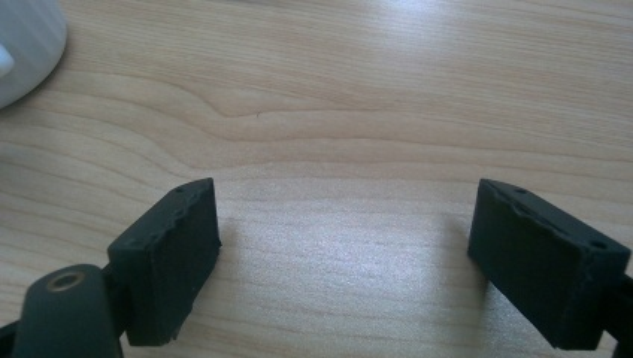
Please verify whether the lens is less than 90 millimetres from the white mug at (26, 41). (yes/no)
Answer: no
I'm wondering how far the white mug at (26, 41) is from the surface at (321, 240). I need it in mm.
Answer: 137
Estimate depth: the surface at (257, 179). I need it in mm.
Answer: 116
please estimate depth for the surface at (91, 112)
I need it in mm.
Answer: 130
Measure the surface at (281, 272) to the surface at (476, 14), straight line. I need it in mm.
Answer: 155
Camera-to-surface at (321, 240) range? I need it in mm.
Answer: 106
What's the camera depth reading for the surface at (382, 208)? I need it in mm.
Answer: 111
